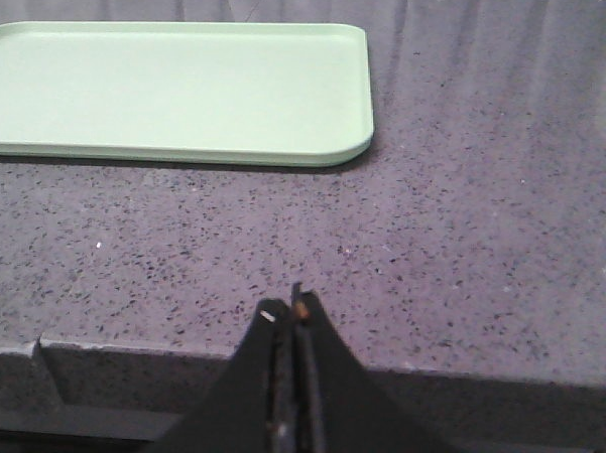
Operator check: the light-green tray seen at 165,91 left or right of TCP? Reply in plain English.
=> I'm going with left.
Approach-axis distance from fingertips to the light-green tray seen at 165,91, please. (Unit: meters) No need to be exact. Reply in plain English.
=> Close to 0.29m.
